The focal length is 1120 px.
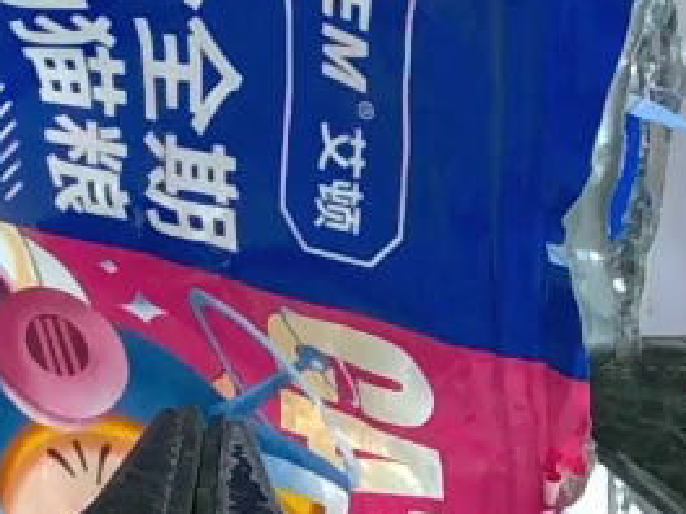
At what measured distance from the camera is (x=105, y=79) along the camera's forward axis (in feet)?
0.65

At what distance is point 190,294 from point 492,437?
65 millimetres

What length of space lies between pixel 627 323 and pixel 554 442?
0.02 meters

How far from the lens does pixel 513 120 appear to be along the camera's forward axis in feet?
0.53

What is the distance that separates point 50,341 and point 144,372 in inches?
0.96

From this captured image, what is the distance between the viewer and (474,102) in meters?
0.17

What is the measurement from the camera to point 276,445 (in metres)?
0.22

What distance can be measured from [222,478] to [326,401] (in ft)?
0.30

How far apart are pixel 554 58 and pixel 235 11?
0.180 feet

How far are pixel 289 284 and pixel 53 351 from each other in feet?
0.23

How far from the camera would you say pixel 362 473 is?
0.694 feet

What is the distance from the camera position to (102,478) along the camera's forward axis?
247 millimetres

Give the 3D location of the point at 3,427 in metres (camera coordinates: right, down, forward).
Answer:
(-0.079, 0.040, 0.255)

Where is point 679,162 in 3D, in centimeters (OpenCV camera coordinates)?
(21.0, -6.0, 71.7)

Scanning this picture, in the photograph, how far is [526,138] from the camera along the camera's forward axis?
162mm

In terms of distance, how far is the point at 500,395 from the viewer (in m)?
0.19

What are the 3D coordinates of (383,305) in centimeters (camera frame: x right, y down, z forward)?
(0.6, 0.8, 19.2)

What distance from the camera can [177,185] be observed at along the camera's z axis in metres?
0.20
